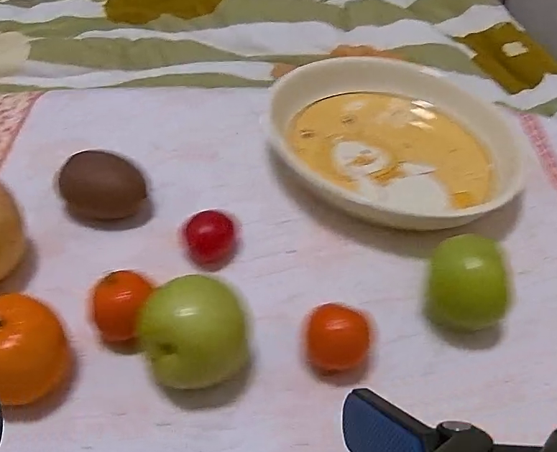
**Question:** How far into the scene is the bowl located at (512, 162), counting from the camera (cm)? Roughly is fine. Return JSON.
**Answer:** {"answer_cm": 37}

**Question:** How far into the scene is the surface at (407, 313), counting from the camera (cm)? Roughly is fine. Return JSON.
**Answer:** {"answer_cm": 31}

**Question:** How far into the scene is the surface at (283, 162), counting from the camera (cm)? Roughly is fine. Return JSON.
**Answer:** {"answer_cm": 39}

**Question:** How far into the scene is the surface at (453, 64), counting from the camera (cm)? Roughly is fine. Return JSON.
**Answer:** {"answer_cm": 86}

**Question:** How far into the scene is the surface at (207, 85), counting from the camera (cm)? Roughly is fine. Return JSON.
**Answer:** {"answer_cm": 79}

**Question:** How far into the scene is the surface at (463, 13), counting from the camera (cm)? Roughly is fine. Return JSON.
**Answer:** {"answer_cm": 104}

